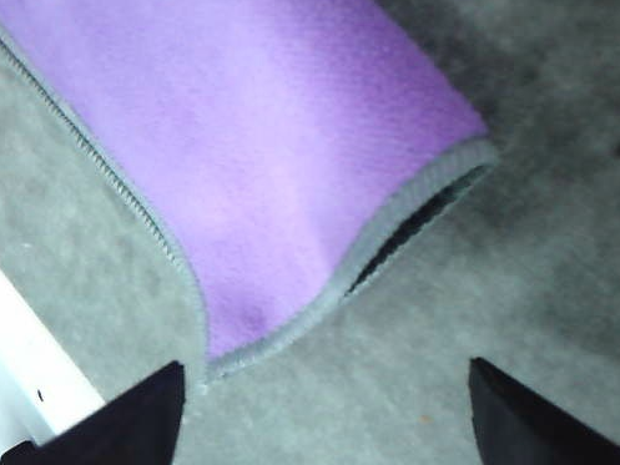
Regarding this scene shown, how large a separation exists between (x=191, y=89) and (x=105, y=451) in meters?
0.107

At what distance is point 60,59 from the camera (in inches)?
8.17

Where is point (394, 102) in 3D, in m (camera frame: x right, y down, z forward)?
(0.018, -0.027, 0.118)

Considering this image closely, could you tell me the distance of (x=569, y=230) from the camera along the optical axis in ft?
0.400

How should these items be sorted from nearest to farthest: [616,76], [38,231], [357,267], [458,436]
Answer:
[616,76] → [357,267] → [458,436] → [38,231]

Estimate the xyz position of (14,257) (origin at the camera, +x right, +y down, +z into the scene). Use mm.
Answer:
(-159, 14, 310)

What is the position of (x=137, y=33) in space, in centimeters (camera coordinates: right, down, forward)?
(-5.2, -6.0, 17.3)

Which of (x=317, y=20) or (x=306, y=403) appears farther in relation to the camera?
(x=306, y=403)

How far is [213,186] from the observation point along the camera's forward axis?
0.172 meters

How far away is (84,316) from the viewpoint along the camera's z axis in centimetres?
28.1

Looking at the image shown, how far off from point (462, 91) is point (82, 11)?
0.131 meters

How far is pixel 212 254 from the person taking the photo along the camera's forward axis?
184mm

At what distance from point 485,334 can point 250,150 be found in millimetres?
78

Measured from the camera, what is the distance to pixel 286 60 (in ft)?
0.423

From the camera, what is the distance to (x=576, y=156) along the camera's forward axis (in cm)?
11.6

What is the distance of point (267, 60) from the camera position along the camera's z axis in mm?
134

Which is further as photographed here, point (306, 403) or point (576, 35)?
point (306, 403)

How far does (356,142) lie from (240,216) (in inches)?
2.20

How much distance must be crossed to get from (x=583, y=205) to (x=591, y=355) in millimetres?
36

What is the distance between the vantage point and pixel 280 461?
0.712 feet

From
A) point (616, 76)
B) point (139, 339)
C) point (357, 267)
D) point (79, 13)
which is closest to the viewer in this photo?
point (616, 76)

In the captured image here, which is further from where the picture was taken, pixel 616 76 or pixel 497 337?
pixel 497 337

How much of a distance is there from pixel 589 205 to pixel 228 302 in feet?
0.356
